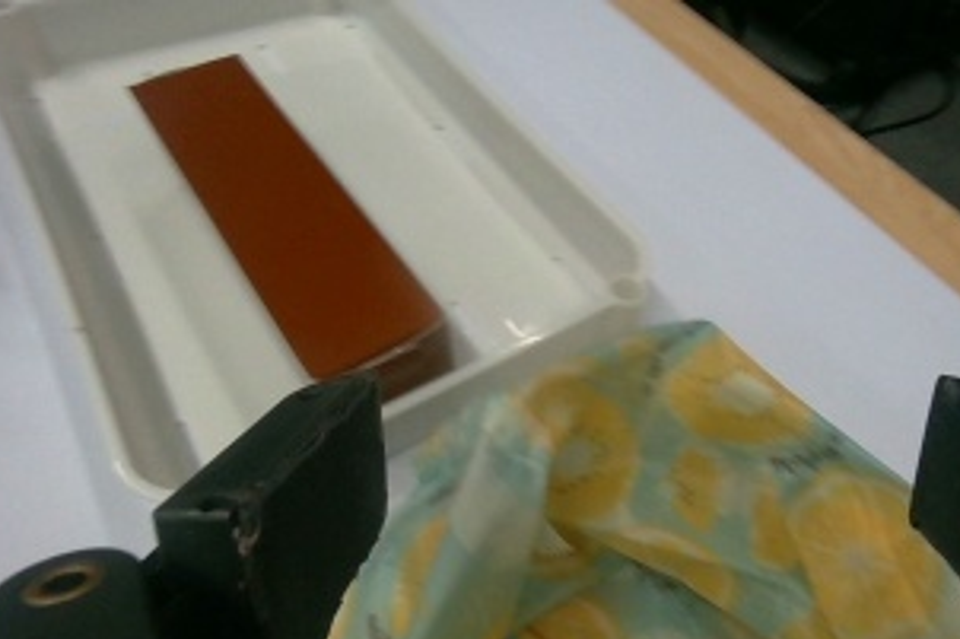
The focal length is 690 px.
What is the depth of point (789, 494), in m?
0.22
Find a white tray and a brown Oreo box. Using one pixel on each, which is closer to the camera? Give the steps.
White tray: at (522, 255), depth: about 32.9 cm
Brown Oreo box: at (360, 319), depth: about 22.8 cm
Comparison: 22.8 < 32.9
Closer to the camera: brown Oreo box
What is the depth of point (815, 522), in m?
0.22
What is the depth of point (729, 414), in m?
0.22
